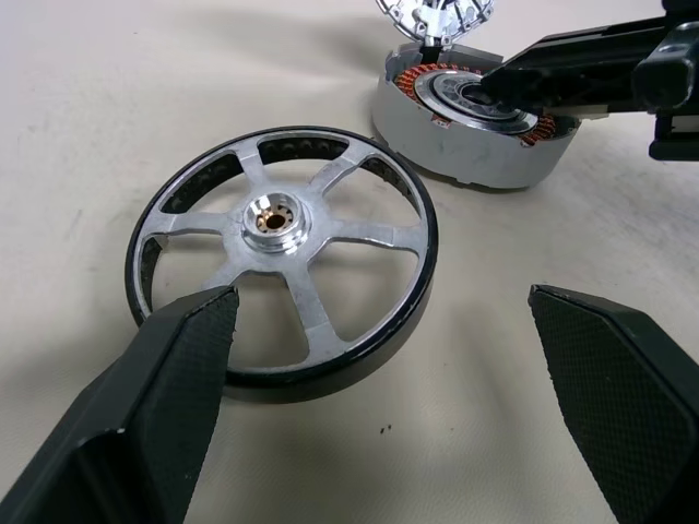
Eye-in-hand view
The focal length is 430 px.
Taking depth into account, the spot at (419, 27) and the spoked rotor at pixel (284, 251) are 6.4in apart.
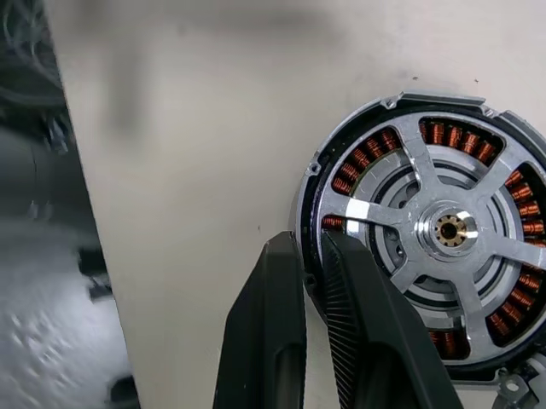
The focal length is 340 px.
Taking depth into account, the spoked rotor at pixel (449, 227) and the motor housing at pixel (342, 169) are 1.5in apart.
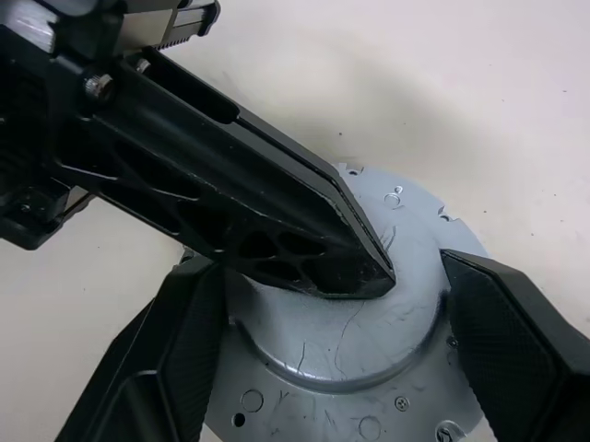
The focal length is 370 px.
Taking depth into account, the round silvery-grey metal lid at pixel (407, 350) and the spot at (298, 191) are 1.9in apart.
